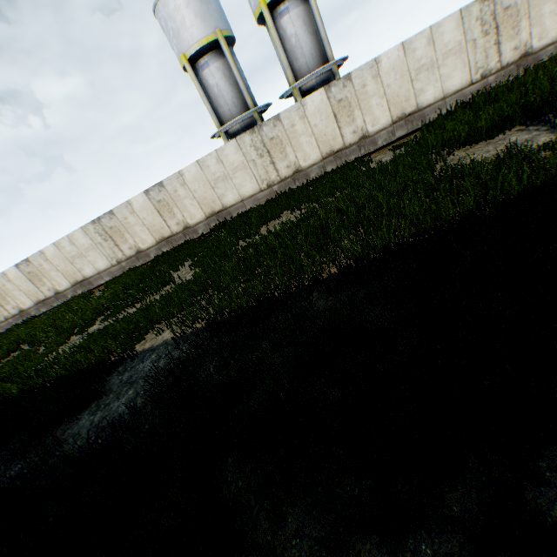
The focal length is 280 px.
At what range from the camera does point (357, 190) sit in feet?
29.1

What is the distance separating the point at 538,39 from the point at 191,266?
17939 millimetres

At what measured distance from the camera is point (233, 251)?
968cm

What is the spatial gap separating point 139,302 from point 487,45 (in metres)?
18.5

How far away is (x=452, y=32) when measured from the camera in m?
12.1

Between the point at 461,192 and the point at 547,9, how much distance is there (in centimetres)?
1364

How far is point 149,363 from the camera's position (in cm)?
620

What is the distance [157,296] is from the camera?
10562 millimetres

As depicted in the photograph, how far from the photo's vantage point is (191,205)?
53.0 feet

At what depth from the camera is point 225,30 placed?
17625 mm

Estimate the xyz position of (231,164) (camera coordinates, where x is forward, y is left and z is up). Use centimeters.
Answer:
(1501, 256, 612)

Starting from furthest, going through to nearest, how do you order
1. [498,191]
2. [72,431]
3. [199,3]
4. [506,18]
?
[199,3]
[506,18]
[72,431]
[498,191]

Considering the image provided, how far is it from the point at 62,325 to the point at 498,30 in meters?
22.9

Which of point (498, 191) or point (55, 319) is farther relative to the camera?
point (55, 319)

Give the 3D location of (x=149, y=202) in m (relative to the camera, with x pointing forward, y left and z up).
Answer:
(16.17, 7.50, 4.42)

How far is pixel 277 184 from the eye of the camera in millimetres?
15336

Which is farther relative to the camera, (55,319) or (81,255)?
(81,255)

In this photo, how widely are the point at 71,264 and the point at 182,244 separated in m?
8.15

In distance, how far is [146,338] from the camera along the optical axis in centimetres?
753

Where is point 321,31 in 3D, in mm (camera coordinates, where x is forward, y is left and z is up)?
(16875, -2610, 14950)

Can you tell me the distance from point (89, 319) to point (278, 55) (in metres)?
19.6

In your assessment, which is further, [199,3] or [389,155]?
[199,3]

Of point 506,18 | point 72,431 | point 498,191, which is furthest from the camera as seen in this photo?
point 506,18
